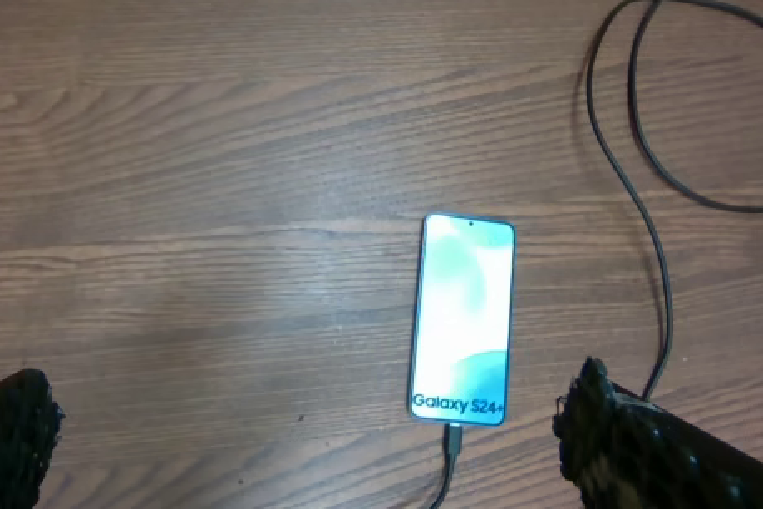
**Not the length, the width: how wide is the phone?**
Around 7.4 cm across.

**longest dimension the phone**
Somewhere around 15.6 cm.

